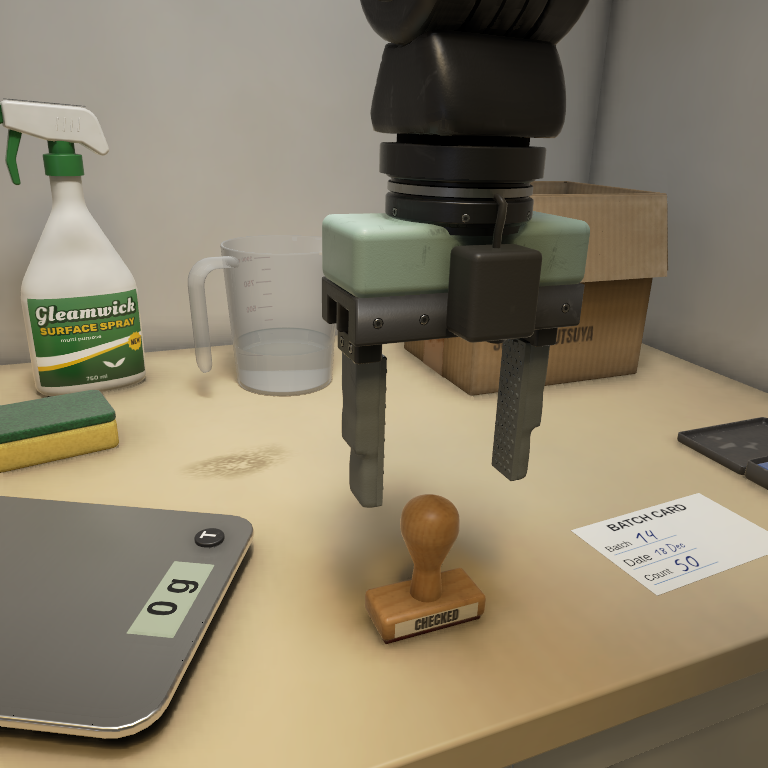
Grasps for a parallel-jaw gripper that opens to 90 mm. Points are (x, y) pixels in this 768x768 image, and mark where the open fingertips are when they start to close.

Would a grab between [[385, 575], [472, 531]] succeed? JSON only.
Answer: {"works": true}

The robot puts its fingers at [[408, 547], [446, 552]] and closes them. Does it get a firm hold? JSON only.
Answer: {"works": false, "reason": "too_narrow"}

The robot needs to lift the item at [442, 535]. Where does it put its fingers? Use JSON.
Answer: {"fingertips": [[386, 546], [468, 554]]}

